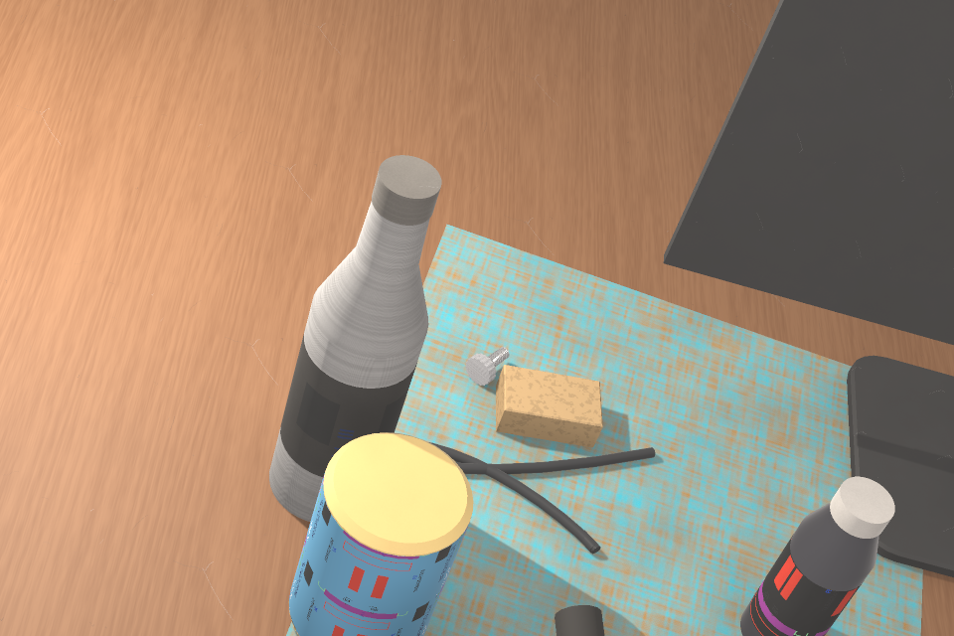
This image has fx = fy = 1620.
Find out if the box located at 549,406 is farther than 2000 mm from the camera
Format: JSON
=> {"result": false}
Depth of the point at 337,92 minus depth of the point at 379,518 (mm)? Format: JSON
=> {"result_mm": 393}
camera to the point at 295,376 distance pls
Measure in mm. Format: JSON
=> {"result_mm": 842}
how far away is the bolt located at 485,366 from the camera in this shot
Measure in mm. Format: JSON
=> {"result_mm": 980}
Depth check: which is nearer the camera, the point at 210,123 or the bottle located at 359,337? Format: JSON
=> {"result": "bottle located at 359,337"}
